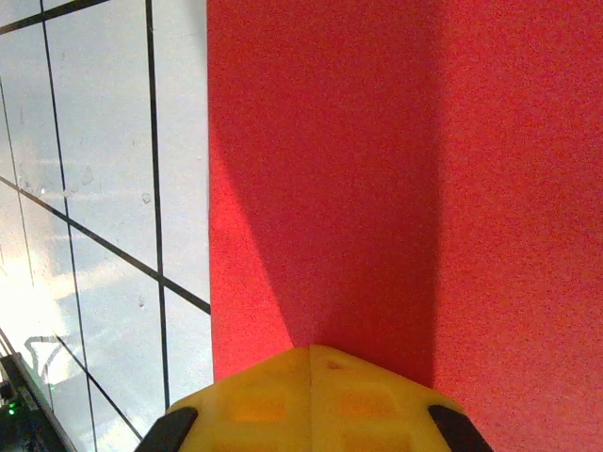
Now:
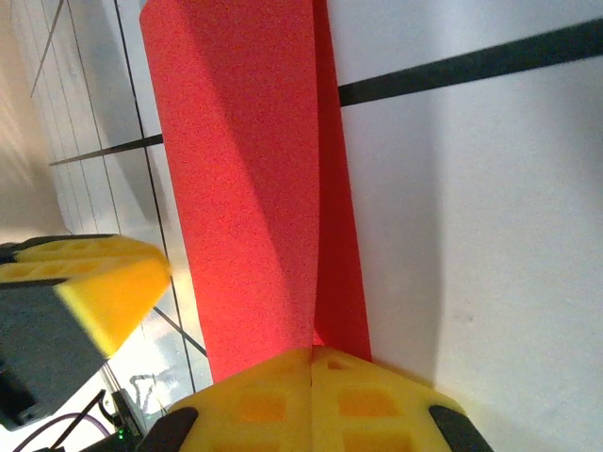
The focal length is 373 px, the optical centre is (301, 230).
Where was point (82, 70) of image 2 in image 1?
out of view
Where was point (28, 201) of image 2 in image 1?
out of view
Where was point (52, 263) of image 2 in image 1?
out of view
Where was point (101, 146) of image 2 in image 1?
[42, 6]
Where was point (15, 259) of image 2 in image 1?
out of view
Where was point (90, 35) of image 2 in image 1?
out of view
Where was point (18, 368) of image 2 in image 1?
out of view
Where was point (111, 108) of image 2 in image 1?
out of view
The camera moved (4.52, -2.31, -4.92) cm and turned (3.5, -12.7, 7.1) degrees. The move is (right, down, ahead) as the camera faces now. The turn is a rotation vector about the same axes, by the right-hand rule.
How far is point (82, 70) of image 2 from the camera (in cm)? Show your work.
Same point in image 1: out of view, so can't triangulate
Depth by eye ≈ 24.4 cm
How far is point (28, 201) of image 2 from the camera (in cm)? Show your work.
Same point in image 1: out of view, so can't triangulate
Depth by eye ≈ 61.6 cm
